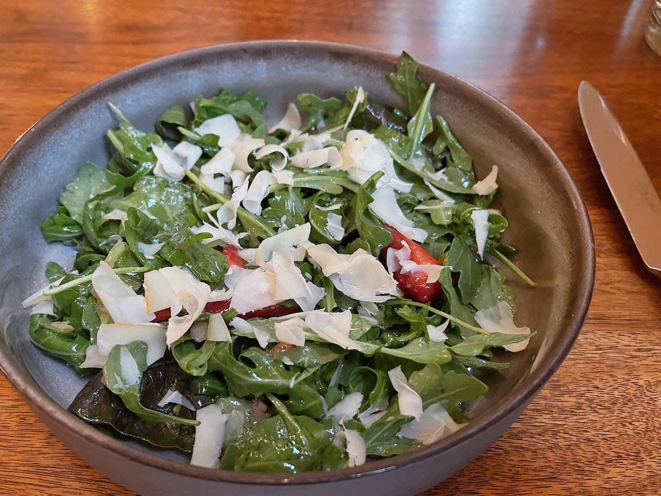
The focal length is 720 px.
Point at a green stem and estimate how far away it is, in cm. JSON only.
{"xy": [89, 279], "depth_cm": 27.1}
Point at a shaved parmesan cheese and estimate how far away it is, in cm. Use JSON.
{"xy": [131, 335], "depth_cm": 24.6}
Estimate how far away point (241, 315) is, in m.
0.259
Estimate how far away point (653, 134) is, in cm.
35.7
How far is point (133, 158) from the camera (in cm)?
31.3
